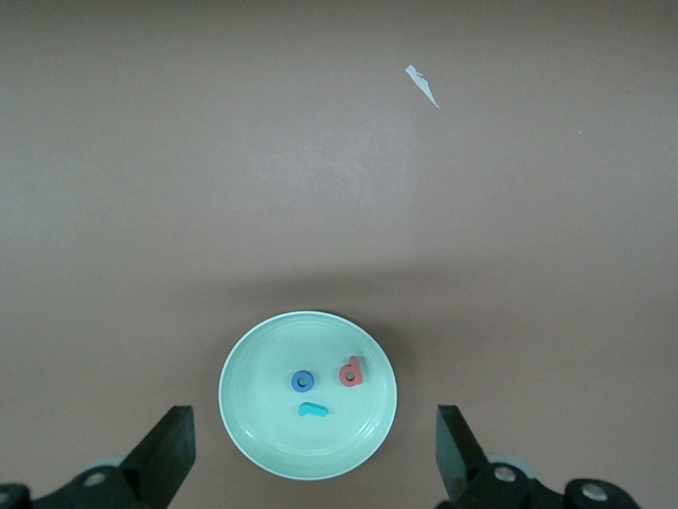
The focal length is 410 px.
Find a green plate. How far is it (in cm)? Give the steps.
Position in the image: (311, 445)
Edges: (246, 334), (369, 457)
Size in the image = √((369 - 246)² + (457 - 334)²) = 174 px
Physical size ≈ 19.5 cm
Distance from the camera = focal length × physical size / size in the image = 410 × 19.5 / 174 = 45.9 cm
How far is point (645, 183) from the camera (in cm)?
45.9
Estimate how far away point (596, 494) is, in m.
0.093
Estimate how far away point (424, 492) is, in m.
0.495
